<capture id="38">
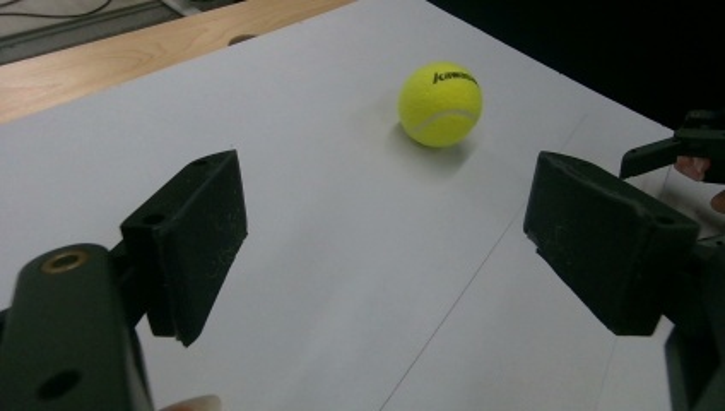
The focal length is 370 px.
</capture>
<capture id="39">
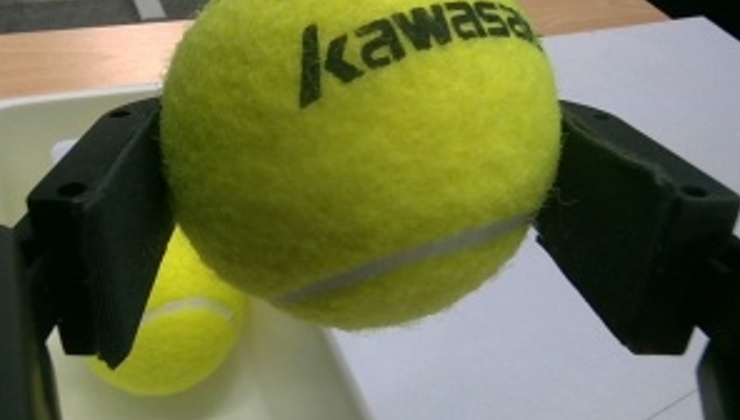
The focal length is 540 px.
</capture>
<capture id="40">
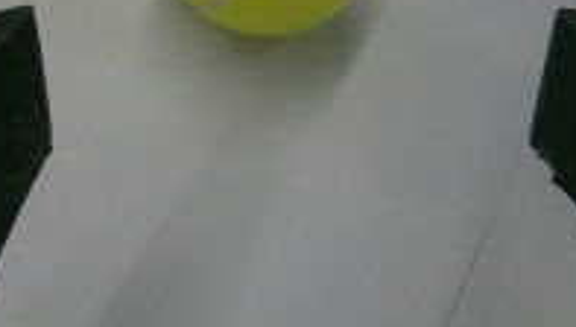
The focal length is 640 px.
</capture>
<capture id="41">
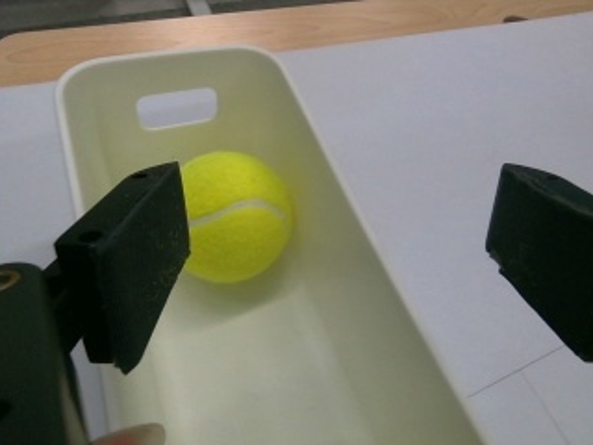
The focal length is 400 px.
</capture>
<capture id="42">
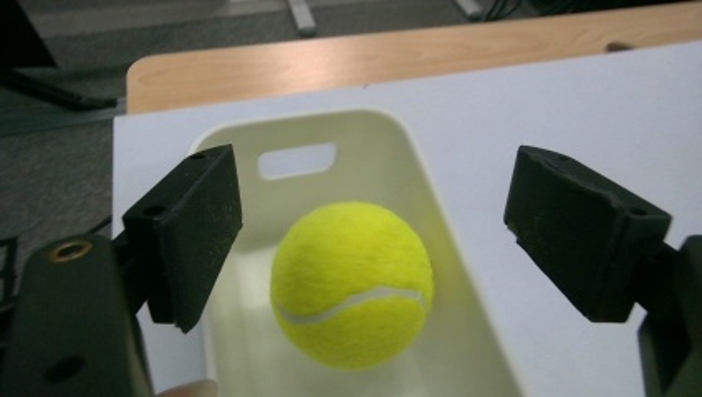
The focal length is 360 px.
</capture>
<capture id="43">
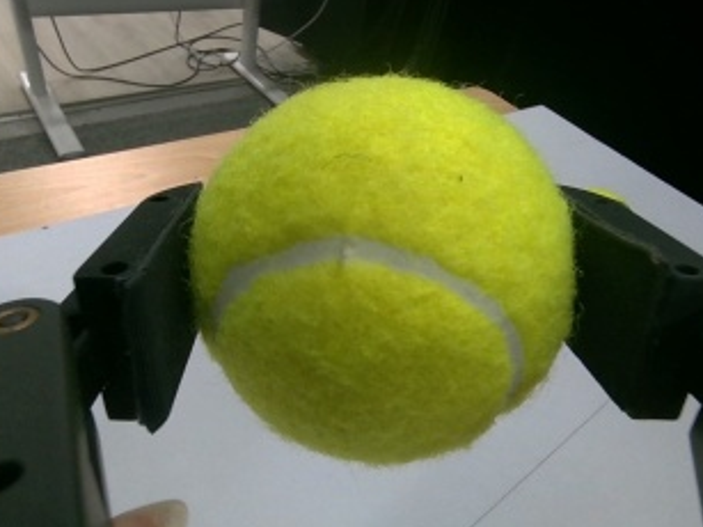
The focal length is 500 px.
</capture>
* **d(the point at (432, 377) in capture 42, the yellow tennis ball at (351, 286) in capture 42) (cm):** 8.5
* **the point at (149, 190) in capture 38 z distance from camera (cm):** 23.7
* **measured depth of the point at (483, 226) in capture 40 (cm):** 18.7
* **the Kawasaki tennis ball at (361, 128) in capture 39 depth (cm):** 7.4
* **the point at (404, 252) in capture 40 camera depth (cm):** 17.8
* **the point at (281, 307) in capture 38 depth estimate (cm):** 20.5
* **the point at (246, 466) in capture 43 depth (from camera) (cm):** 24.6
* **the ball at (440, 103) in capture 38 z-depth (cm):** 27.2
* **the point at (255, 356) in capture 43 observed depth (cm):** 7.8
